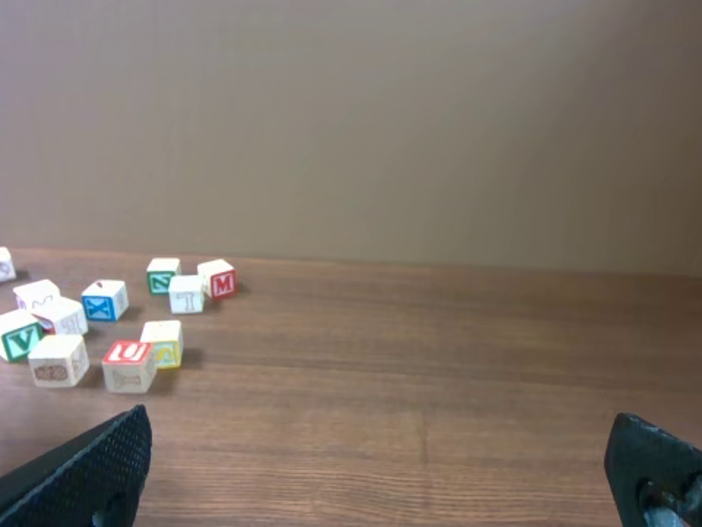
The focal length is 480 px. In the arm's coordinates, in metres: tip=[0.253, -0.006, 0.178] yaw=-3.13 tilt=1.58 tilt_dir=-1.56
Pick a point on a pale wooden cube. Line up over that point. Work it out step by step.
Pale wooden cube: at (59, 363)
Going straight down, the gripper lands: below the picture
Gap right in the picture ≈ -0.240 m
Gap up in the picture ≈ 0.230 m
Picture right, in the arm's axes = (cos(yaw), sin(yaw)) = (cos(-3.13), sin(-3.13)) = (-1.000, -0.012)
Picture up, in the arm's axes = (-sin(yaw), cos(yaw)) = (0.012, -1.000)
Move = gap right × picture right + gap up × picture up = -0.240 × (-1.000, -0.012) + 0.230 × (0.012, -1.000) = (0.243, -0.227) m
Goal = tip + move = (0.253, -0.006) + (0.243, -0.227) = (0.496, -0.233) m
Length of the move = √(0.243² + (-0.227)²) = 0.333 m
Lined up before the move (within 0.02 m)? 0.333 ≥ 0.02, so no
